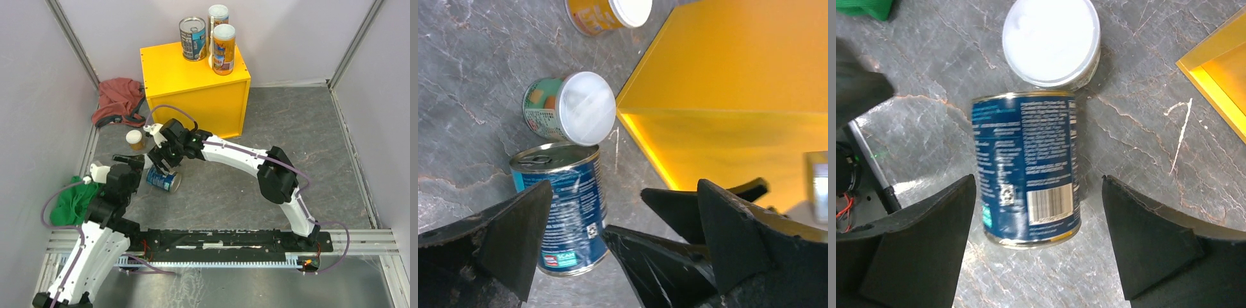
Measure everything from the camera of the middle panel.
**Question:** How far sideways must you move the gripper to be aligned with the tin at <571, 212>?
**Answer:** Left 1.8 in.

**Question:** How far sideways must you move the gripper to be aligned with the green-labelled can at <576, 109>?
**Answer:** Left 1.6 in.

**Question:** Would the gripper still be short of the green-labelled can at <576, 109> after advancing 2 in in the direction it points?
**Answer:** Yes.

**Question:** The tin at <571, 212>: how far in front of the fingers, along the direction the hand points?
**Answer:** 0.7 in.

